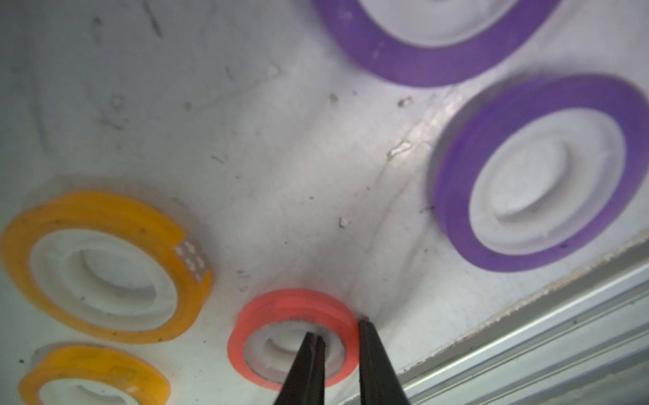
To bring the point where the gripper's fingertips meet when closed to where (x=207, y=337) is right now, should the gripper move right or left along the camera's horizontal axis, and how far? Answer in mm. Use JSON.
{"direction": "left", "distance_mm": 51}

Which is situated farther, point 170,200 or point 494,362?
point 494,362

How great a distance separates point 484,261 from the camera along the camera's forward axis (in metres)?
0.071

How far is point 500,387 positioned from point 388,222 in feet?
0.412

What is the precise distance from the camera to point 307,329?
86 millimetres

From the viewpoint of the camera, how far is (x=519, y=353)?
10.8 centimetres

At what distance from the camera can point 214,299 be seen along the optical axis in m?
0.081

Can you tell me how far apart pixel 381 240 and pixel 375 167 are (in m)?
0.023

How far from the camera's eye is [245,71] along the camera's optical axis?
50 mm

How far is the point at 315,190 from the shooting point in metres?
0.063

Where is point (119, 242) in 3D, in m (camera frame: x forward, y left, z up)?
(0.064, 0.061, -0.010)

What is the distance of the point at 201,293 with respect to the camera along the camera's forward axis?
0.074m

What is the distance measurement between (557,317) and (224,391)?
15.3 cm

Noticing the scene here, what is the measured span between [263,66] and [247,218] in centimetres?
3.8

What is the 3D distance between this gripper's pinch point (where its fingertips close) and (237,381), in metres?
0.055

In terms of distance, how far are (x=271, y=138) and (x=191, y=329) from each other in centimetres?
8.0

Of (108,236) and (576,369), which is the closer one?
(108,236)

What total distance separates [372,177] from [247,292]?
58 millimetres

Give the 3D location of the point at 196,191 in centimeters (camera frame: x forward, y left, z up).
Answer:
(6.2, 3.7, 0.3)

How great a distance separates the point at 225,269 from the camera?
75 millimetres

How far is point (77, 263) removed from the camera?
72mm

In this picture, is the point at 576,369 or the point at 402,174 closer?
the point at 402,174

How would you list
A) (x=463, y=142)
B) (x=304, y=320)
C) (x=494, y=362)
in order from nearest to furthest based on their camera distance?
(x=463, y=142), (x=304, y=320), (x=494, y=362)

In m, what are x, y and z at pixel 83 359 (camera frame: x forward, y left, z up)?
(0.091, 0.100, -0.058)

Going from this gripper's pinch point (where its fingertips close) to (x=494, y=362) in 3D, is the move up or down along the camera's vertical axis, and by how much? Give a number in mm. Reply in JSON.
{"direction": "down", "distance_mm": 23}

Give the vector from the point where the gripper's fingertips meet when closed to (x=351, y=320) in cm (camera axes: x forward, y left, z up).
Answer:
(-1.0, -0.6, 0.9)

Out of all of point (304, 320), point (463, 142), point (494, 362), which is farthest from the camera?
point (494, 362)
